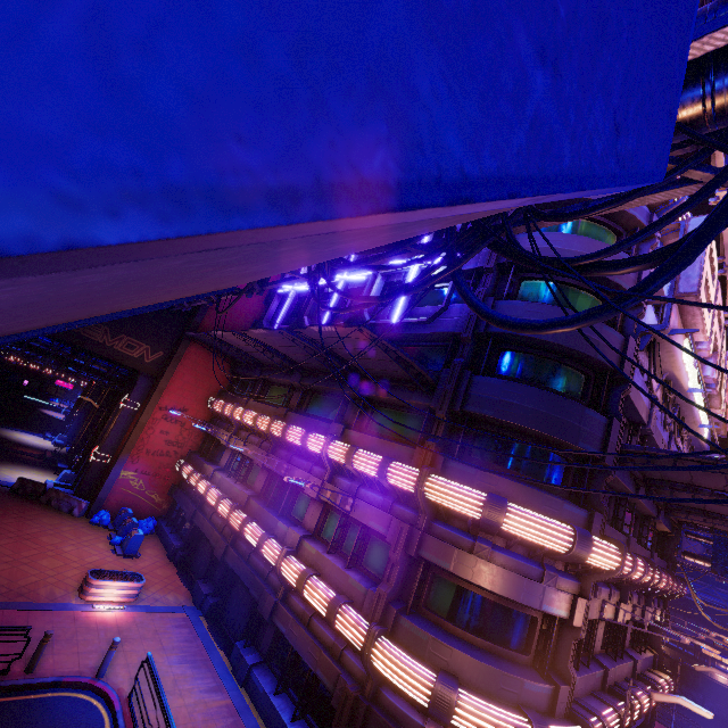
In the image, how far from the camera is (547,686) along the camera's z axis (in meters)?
9.74

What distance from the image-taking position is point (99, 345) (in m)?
23.7

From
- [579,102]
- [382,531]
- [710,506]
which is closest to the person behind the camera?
[579,102]

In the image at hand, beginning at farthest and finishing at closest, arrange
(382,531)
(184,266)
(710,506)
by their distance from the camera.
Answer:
(710,506) → (382,531) → (184,266)

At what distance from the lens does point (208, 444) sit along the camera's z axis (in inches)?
1030

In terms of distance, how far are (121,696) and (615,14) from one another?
17.0m

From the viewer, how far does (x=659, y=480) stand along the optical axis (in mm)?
14312

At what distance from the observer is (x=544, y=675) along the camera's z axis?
32.6 ft

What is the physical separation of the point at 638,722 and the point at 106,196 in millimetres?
28025

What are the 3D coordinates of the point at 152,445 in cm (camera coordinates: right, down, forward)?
(-1416, 546, 2442)

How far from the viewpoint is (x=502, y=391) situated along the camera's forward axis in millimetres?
11820

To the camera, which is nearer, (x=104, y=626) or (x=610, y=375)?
(x=610, y=375)

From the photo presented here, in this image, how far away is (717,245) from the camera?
69.8 metres

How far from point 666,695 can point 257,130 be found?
1693 cm

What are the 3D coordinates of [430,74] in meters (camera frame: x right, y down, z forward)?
(0.12, -0.54, 0.68)

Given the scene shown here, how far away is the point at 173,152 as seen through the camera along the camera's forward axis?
40cm

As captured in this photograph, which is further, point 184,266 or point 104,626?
point 104,626

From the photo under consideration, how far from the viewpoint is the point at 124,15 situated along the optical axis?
14.5 inches

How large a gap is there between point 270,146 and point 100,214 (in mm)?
226

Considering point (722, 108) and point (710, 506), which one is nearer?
point (722, 108)

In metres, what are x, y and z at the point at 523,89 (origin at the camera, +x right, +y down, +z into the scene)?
(0.40, -0.68, 0.91)

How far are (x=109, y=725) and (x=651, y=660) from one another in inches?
952

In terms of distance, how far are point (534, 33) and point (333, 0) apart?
69 centimetres
